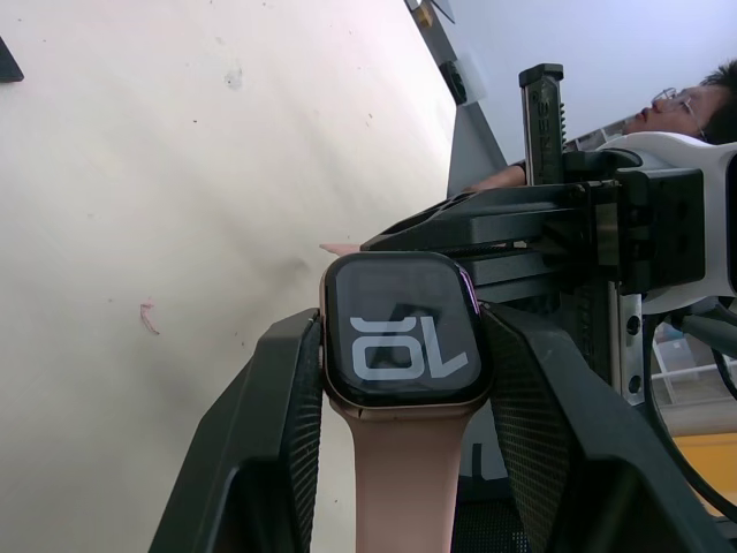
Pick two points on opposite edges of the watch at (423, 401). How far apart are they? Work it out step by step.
Actual size ≈ 2.8 cm
Edge pixels: (332, 405), (485, 399)
Apparent size = √((485 − 332)² + (405 − 399)²) = 153 px
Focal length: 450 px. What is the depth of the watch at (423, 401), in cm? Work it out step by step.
Depth = focal length × actual size ÷ apparent size = 450 × 2.8 ÷ 153 = 8.2 cm
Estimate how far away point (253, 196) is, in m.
0.195
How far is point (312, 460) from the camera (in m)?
0.078
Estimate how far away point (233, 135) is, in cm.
19.6
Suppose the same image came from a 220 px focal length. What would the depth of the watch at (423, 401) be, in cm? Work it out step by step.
Depth = focal length × actual size ÷ apparent size = 220 × 2.8 ÷ 153 = 4.0 cm
